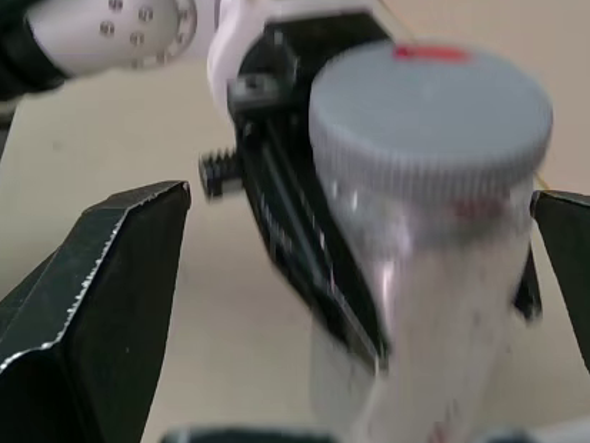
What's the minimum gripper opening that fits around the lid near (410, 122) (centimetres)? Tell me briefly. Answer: Width-wise, the lid near (410, 122) comes in at 4.5 centimetres.
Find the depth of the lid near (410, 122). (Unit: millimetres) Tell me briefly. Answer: The camera sees the lid near (410, 122) at a depth of 104 millimetres.
